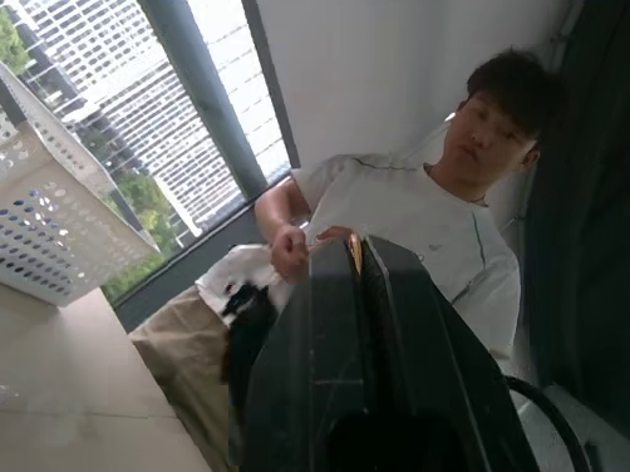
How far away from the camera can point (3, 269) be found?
449mm

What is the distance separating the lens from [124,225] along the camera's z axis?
1.660 ft

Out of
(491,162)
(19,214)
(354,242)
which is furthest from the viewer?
(491,162)

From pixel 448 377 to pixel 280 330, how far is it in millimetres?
25

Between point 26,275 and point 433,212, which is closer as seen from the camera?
point 26,275

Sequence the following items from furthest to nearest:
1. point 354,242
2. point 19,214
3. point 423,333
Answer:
point 19,214, point 354,242, point 423,333

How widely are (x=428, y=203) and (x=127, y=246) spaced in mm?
569

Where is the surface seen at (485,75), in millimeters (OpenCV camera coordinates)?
(305, -288, 892)

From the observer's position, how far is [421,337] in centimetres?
6.7

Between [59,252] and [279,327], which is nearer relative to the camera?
[279,327]

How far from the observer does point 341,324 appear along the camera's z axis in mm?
71

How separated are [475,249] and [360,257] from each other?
2.806ft

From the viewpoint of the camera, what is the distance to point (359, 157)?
40.09 inches

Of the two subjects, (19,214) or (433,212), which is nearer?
(19,214)

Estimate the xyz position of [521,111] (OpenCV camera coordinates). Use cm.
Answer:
(35.6, -21.6, 85.9)

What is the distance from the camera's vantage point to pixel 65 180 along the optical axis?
1.374 feet

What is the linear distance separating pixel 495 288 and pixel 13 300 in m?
0.732

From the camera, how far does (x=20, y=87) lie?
0.483 meters

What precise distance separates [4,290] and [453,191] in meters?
0.744

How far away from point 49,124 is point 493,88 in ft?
2.304

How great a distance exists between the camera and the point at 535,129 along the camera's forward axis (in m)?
0.873

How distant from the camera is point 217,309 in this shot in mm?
964

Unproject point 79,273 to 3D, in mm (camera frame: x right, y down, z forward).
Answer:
(-250, 40, 525)
